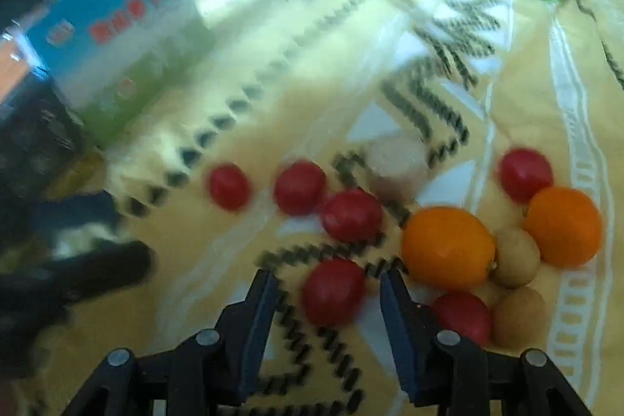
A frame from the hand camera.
### Not the length, the width: how wide is the small red cherry tomato? Tell me briefly.
Roughly 24 millimetres.

### Estimate the distance between the camera and the small red cherry tomato. Tell me briefly.
Estimated at 113 millimetres.

### Please tell me the depth of the tan round longan as seen from the camera. Answer in a sentence.
The tan round longan sits about 92 millimetres away.

